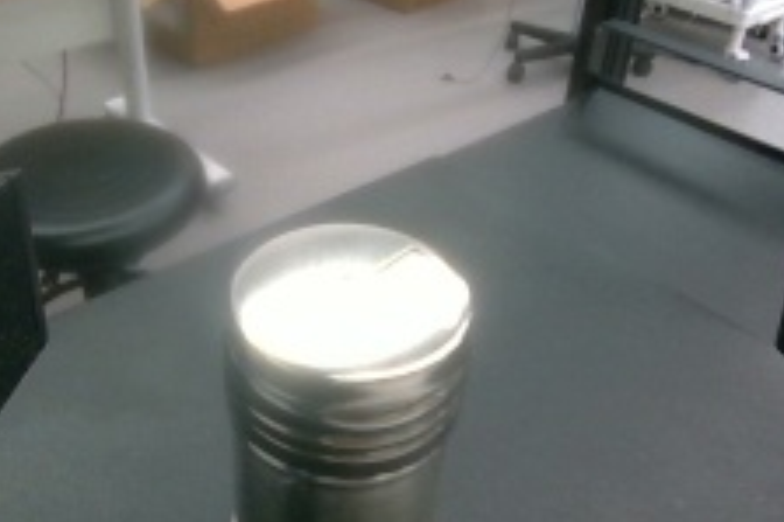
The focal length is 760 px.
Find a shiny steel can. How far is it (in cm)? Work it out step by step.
Location: (344, 369)
Edge pixels: (232, 408), (456, 408)
Span in the image = 456 - 232 = 224 px
Physical span ≈ 3.6 cm
Depth = focal length * physical span / span in the image = 760 * 3.6 / 224 = 12.2 cm
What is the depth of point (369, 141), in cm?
199.3
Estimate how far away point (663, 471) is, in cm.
19.2
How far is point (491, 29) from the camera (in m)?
2.70
